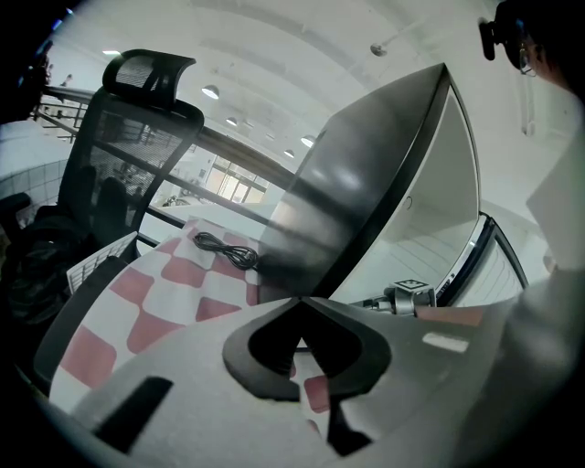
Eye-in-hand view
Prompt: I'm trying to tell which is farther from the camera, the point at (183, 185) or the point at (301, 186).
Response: point at (183, 185)

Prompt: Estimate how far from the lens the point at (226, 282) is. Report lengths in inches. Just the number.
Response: 11.1

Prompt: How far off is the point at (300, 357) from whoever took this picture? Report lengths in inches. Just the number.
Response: 8.2

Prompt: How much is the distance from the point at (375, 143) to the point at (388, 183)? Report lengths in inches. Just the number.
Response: 2.8

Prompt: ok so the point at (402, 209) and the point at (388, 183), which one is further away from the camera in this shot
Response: point at (402, 209)

